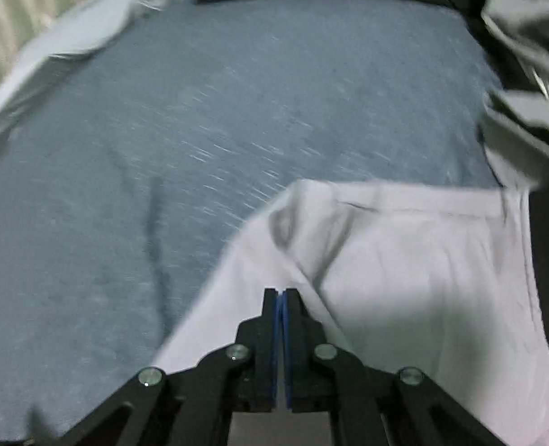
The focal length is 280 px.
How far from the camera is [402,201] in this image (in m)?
0.152

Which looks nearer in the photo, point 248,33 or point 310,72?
point 310,72

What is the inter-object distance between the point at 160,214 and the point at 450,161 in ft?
0.719

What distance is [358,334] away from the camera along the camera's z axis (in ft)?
0.418

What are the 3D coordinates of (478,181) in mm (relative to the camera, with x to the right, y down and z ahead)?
(143, -29, 153)

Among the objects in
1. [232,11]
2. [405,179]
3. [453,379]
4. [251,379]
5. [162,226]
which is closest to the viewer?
[251,379]

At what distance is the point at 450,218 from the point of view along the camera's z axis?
142 millimetres

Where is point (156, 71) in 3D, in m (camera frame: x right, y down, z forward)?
(-0.176, -0.226, 0.339)

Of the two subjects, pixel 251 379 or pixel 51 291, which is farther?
pixel 51 291

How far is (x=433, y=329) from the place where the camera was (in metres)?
0.120

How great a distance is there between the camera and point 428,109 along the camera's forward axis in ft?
0.629

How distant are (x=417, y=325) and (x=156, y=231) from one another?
181mm

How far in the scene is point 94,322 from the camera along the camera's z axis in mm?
164

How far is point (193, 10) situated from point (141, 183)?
53.9cm

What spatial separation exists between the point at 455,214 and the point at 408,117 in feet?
0.307

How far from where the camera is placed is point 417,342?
0.119 meters

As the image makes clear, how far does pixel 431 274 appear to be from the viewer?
0.132 m

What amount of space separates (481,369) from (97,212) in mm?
313

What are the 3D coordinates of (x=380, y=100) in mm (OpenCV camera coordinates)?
(90, -104, 206)

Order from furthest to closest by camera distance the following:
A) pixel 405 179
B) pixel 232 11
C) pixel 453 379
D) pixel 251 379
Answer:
pixel 232 11
pixel 405 179
pixel 453 379
pixel 251 379

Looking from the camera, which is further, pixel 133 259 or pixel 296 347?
pixel 133 259

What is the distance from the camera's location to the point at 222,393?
0.061 metres

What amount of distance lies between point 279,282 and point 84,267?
0.175 meters
